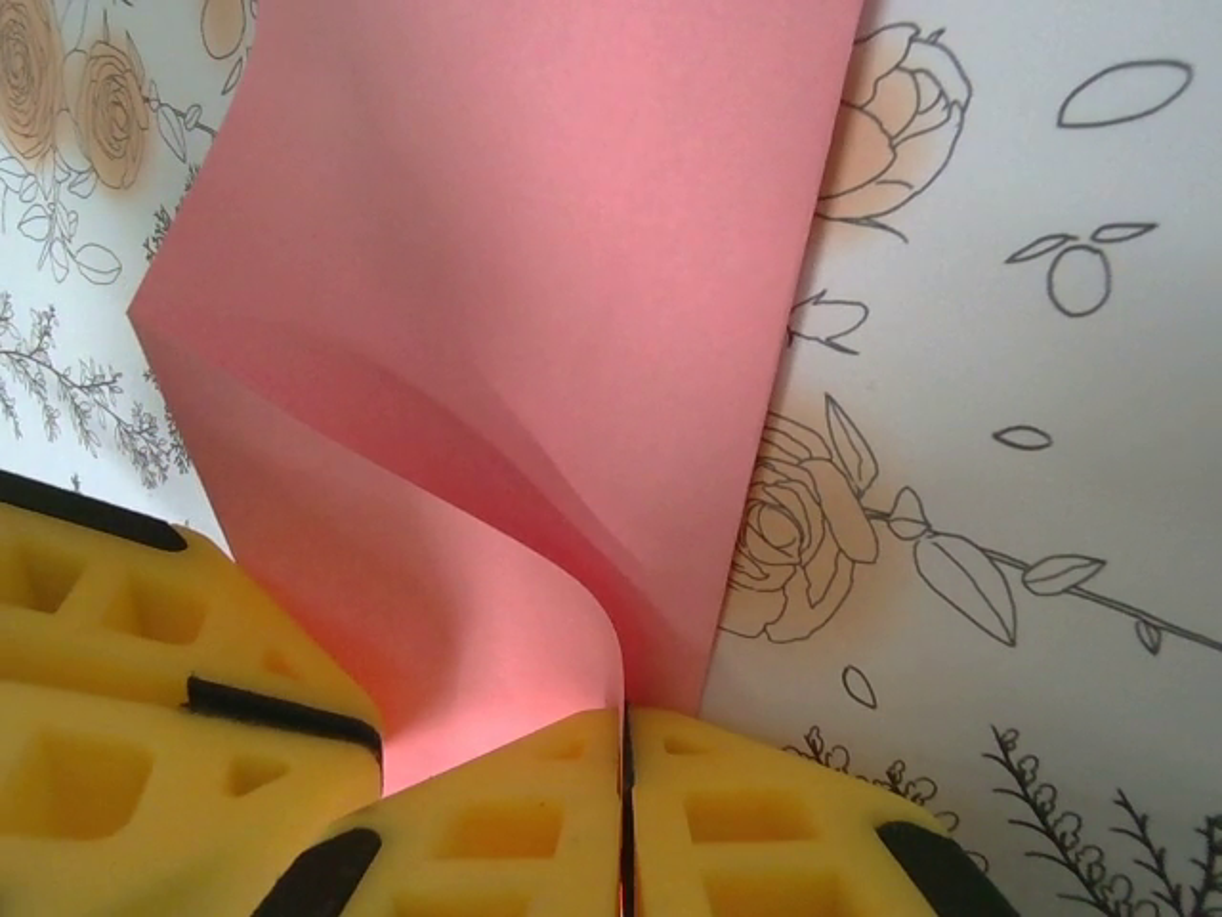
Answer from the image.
Measure the width of the printed orange rose at (x=804, y=535) from the image.
(A) 28mm
(B) 14mm
Answer: (B) 14mm
please estimate depth for the pink paper at (x=489, y=239)
(A) 765mm
(B) 378mm
(C) 92mm
(D) 187mm
Answer: (C) 92mm
Range to the printed orange rose at (x=804, y=535)?
(A) 22mm
(B) 41mm
(C) 77mm
Answer: (C) 77mm
Check the length of the printed orange rose at (x=804, y=535).
(A) 21mm
(B) 45mm
(C) 97mm
Answer: (A) 21mm
